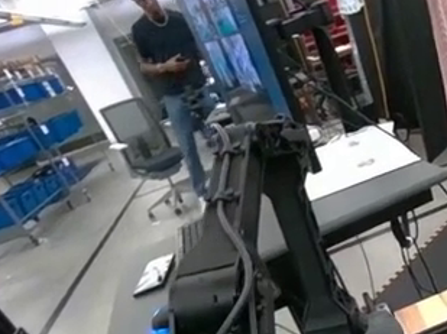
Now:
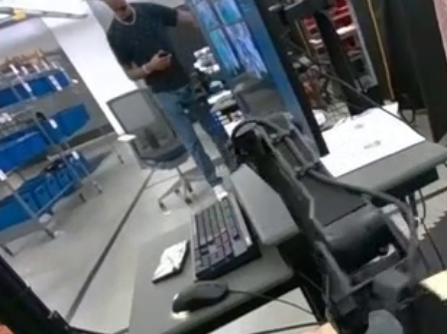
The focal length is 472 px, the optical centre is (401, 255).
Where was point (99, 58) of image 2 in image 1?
[95, 66]
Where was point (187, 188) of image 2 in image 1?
[177, 199]
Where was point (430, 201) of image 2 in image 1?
[422, 221]
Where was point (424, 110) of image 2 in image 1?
[419, 130]
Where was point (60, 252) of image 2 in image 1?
[43, 259]
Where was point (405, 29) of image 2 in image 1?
[403, 50]
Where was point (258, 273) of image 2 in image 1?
hidden
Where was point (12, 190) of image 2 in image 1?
out of view
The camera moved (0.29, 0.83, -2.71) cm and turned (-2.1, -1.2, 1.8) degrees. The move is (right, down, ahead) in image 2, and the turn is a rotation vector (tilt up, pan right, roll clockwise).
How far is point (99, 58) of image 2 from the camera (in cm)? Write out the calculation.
In image 1: (95, 66)
Lens distortion: too large to triangulate
Estimated depth ≈ 506.0 cm
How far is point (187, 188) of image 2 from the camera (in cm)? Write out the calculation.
In image 1: (177, 199)
Lens distortion: small
Without the rotation = (177, 199) rotated by (2.1, 1.2, -1.8) degrees = (186, 189)
Parallax in x = 186 − 187 = -1 px, too small to triangulate
Estimated depth ≈ 469.9 cm
